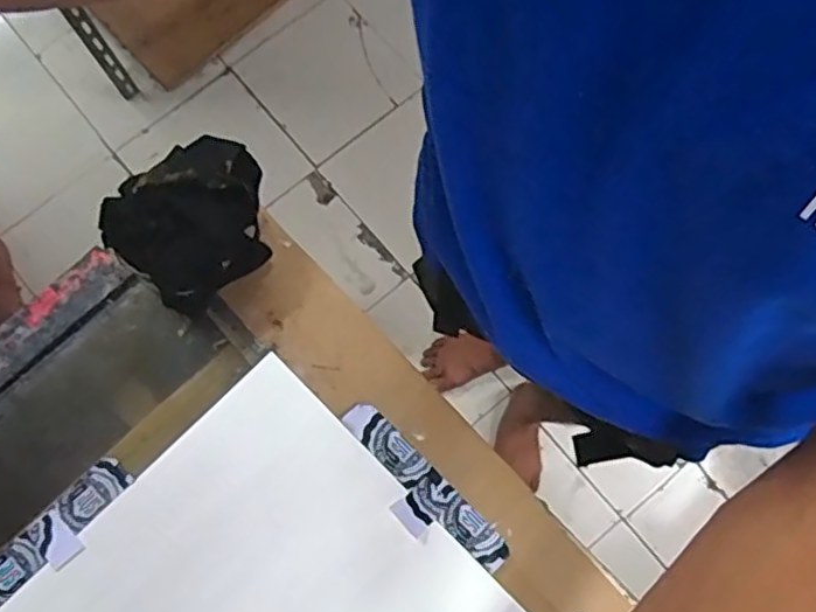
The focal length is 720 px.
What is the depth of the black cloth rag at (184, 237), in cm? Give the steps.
Endpoints: (123, 261), (255, 159)
Physical size ≈ 12.9 cm
Size in the image = √((255 − 123)² + (261 − 159)²) = 167 px
Distance = focal length × physical size ÷ size in the image = 720 × 12.9 ÷ 167 = 55.6 cm
